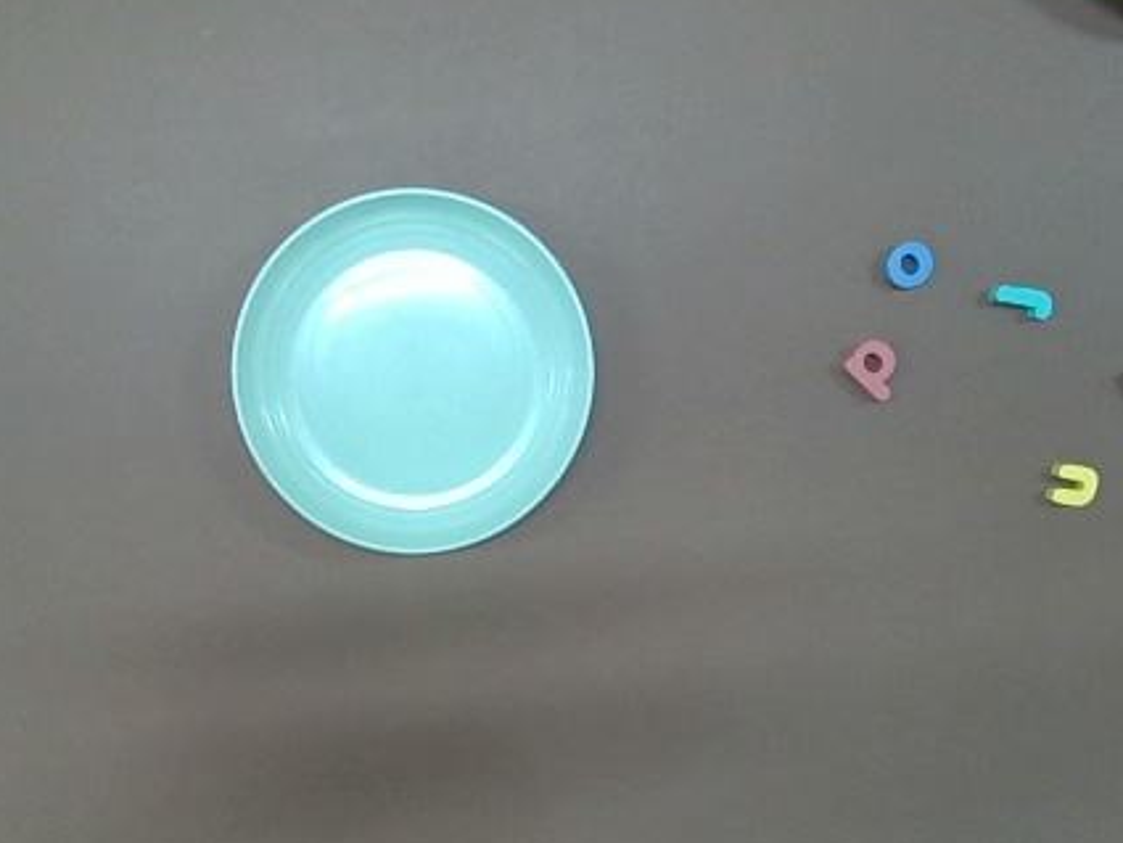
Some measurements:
The camera sees the green plate @ (410, 355) at a depth of 0.575 metres.
The real-world width of the green plate @ (410, 355) is close to 0.196 metres.
